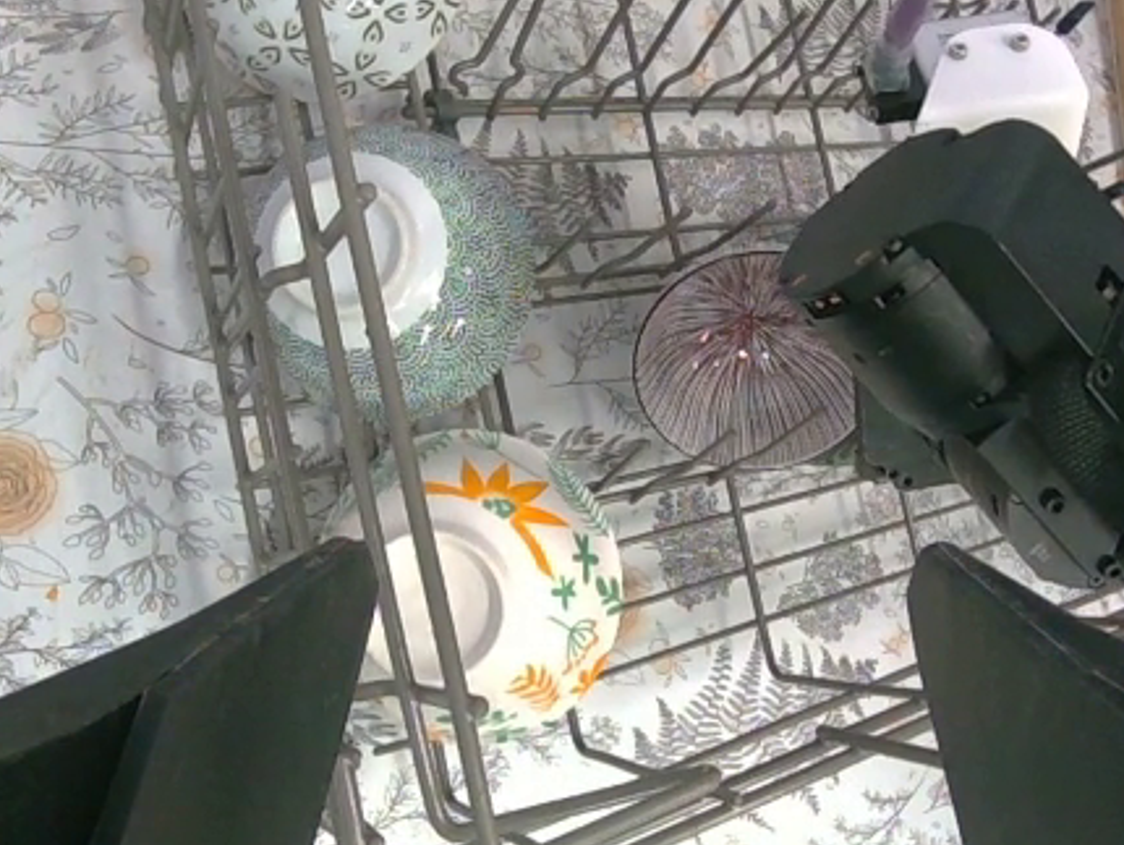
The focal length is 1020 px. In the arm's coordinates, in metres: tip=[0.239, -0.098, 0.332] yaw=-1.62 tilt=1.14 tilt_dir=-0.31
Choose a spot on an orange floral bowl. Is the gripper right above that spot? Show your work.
Orange floral bowl: at (531, 563)
Spot straight below the gripper: (422, 577)
Error right in the picture ≈ 0.066 m
Error up in the picture ≈ 0.009 m
Picture right, in the arm's axes = (cos(yaw), sin(yaw)) = (cos(-1.62), sin(-1.62)) = (-0.049, -0.999)
Picture up, in the arm's axes = (-sin(yaw), cos(yaw)) = (0.999, -0.049)
Move = error right × picture right + error up × picture up = 0.066 × (-0.049, -0.999) + 0.009 × (0.999, -0.049) = (0.006, -0.066) m
New position = tip + move = (0.239, -0.098) + (0.006, -0.066) = (0.245, -0.164) m
Distance to move = √(0.006² + (-0.066)²) = 0.066 m
Lined up (within 0.02 m)? 0.066 ≥ 0.02, so no
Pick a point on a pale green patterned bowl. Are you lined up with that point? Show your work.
Pale green patterned bowl: at (443, 218)
Spot straight below the gripper: (422, 577)
Error right in the picture ≈ 0.029 m
Error up in the picture ≈ 0.129 m
Picture right, in the arm's axes = (cos(yaw), sin(yaw)) = (cos(-1.62), sin(-1.62)) = (-0.049, -0.999)
Picture up, in the arm's axes = (-sin(yaw), cos(yaw)) = (0.999, -0.049)
Move = error right × picture right + error up × picture up = 0.029 × (-0.049, -0.999) + 0.129 × (0.999, -0.049) = (0.127, -0.035) m
New position = tip + move = (0.239, -0.098) + (0.127, -0.035) = (0.366, -0.133) m
Distance to move = √(0.127² + (-0.035)²) = 0.132 m
Lined up (within 0.02 m)? 0.132 ≥ 0.02, so no
